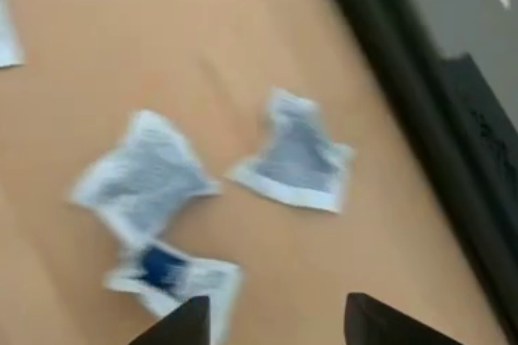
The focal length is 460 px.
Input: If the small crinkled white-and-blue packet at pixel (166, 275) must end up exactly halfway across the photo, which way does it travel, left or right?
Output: Right
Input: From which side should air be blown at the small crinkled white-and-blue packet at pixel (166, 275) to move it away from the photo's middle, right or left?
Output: Right
